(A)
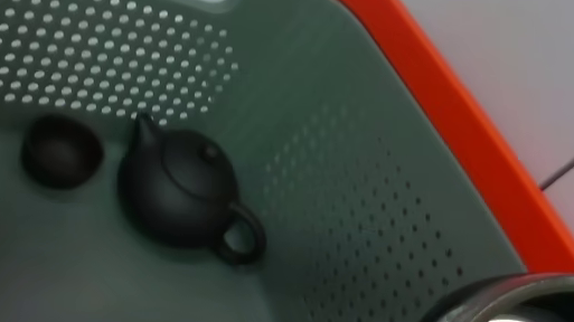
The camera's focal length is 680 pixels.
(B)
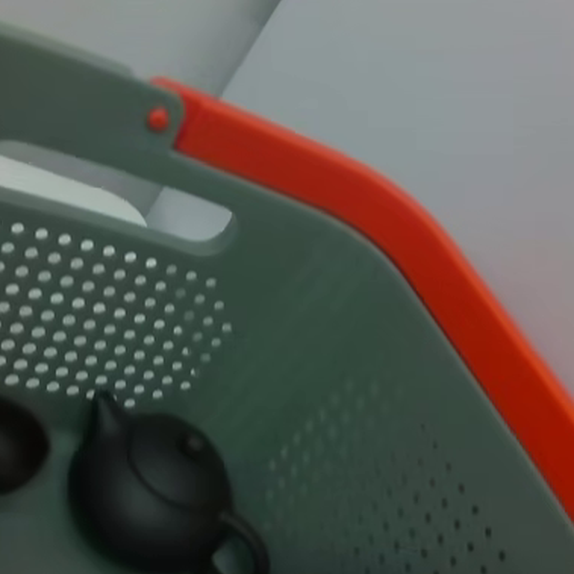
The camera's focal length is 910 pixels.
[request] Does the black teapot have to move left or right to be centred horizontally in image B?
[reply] right
